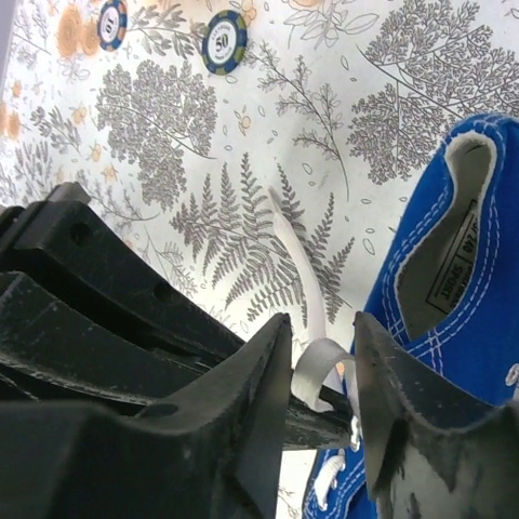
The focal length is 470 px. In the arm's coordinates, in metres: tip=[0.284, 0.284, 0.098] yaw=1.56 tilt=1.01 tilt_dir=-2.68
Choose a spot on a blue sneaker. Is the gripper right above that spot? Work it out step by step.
Blue sneaker: at (493, 231)
Where the gripper would land: (438, 299)
Gap right in the image ≈ 0.047 m
Gap up in the image ≈ 0.029 m
Image right, in the arm's axes = (cos(yaw), sin(yaw)) = (cos(1.56), sin(1.56)) = (0.011, 1.000)
Image up, in the arm's axes = (-sin(yaw), cos(yaw)) = (-1.000, 0.011)
Move = gap right × image right + gap up × image up = 0.047 × (0.011, 1.000) + 0.029 × (-1.000, 0.011) = (-0.028, 0.047) m
Target = tip + move = (0.284, 0.284) + (-0.028, 0.047) = (0.256, 0.331) m
Length of the move = √((-0.028)² + 0.047²) = 0.055 m
Lined up (within 0.02 m)? 0.055 ≥ 0.02, so no
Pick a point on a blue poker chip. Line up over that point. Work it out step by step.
Blue poker chip: at (226, 35)
Where the gripper would land: (438, 299)
Gap right in the image ≈ -0.140 m
Gap up in the image ≈ 0.164 m
Image right, in the arm's axes = (cos(yaw), sin(yaw)) = (cos(1.56), sin(1.56)) = (0.011, 1.000)
Image up, in the arm's axes = (-sin(yaw), cos(yaw)) = (-1.000, 0.011)
Move = gap right × image right + gap up × image up = -0.140 × (0.011, 1.000) + 0.164 × (-1.000, 0.011) = (-0.166, -0.138) m
Target = tip + move = (0.284, 0.284) + (-0.166, -0.138) = (0.118, 0.146) m
Length of the move = √((-0.166)² + (-0.138)²) = 0.216 m
Lined up already (within 0.02 m)? 0.216 ≥ 0.02, so no
